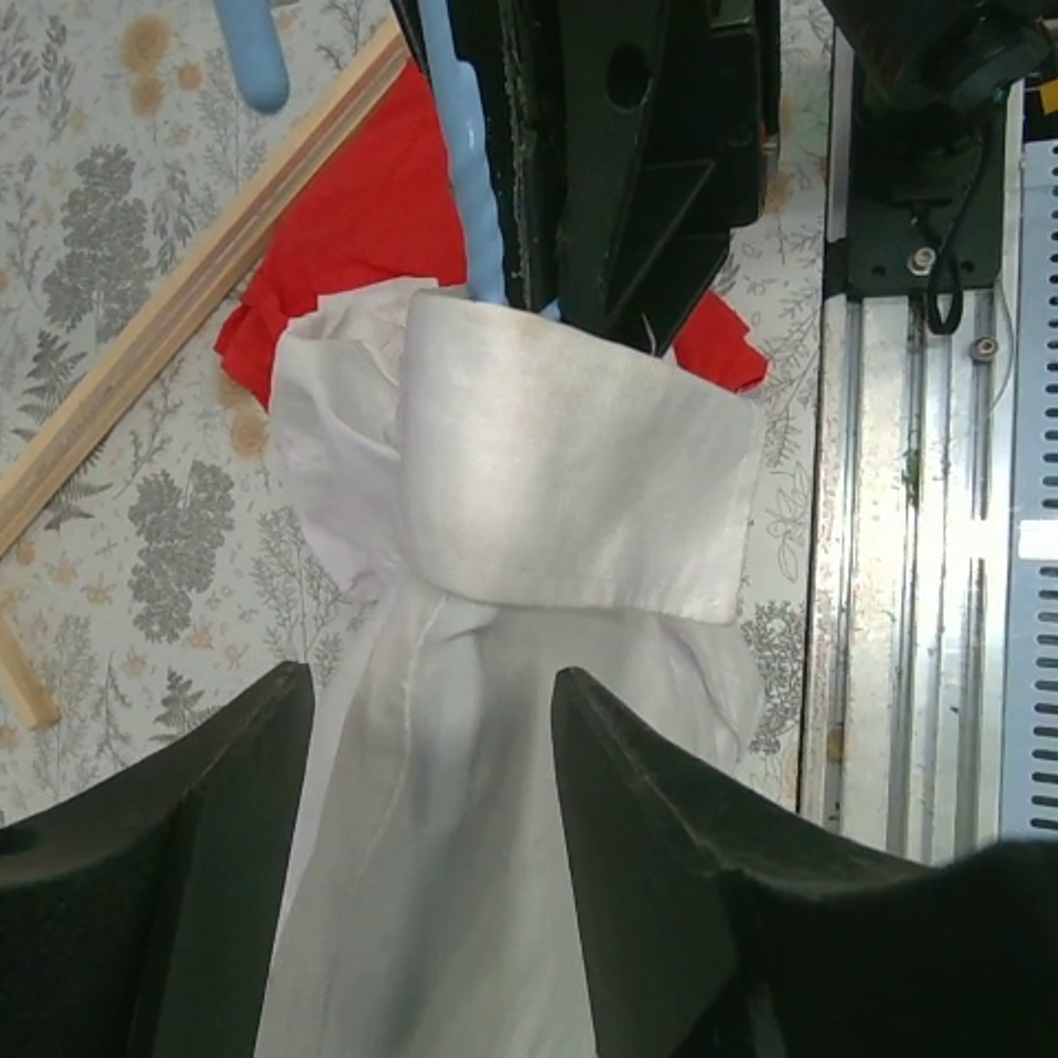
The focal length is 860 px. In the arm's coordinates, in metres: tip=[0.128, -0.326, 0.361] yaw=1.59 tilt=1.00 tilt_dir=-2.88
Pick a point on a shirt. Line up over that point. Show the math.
Shirt: at (552, 486)
Spot straight below the gripper: (424, 648)
Error right in the picture ≈ 0.025 m
Error up in the picture ≈ 0.027 m
Picture right, in the arm's axes = (cos(yaw), sin(yaw)) = (cos(1.59), sin(1.59)) = (-0.019, 1.000)
Picture up, in the arm's axes = (-sin(yaw), cos(yaw)) = (-1.000, -0.019)
Move = error right * picture right + error up * picture up = 0.025 * (-0.019, 1.000) + 0.027 * (-1.000, -0.019) = (-0.027, 0.024) m
New position = tip + move = (0.128, -0.326) + (-0.027, 0.024) = (0.101, -0.302) m
Distance to move = sqrt((-0.027)^2 + 0.024^2) = 0.036 m
Lined up before the move (within 0.02 m)? 0.036 >= 0.02, so no
